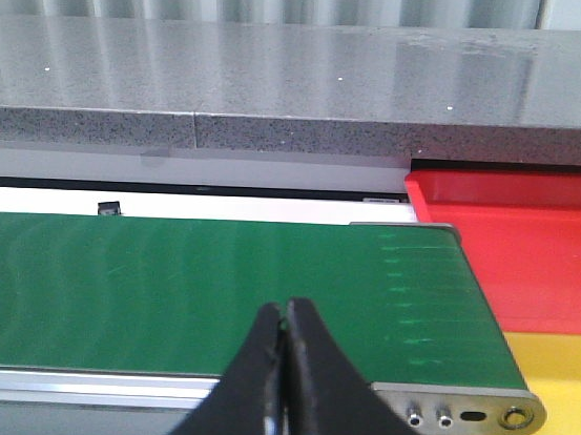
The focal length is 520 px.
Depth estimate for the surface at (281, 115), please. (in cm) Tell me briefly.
The surface at (281, 115) lies at roughly 51.5 centimetres from the camera.
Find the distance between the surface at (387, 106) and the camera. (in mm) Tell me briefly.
The estimated depth of the surface at (387, 106) from the camera is 544 millimetres.
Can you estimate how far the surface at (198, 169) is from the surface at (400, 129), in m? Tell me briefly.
Between the surface at (400, 129) and the surface at (198, 169), the distance is 0.220 metres.
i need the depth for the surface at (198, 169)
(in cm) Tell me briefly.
Along the camera's viewing axis, the surface at (198, 169) is 56.5 centimetres out.
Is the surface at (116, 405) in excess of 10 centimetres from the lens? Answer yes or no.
yes
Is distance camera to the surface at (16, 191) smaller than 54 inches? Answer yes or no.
yes
